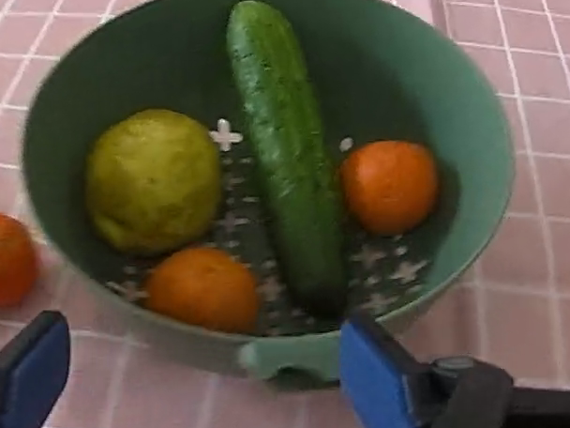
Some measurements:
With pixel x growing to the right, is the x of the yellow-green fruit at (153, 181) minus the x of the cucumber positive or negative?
negative
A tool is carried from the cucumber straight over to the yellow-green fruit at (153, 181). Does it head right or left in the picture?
left
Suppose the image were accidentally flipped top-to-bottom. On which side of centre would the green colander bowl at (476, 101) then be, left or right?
right
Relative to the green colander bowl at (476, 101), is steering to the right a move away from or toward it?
toward
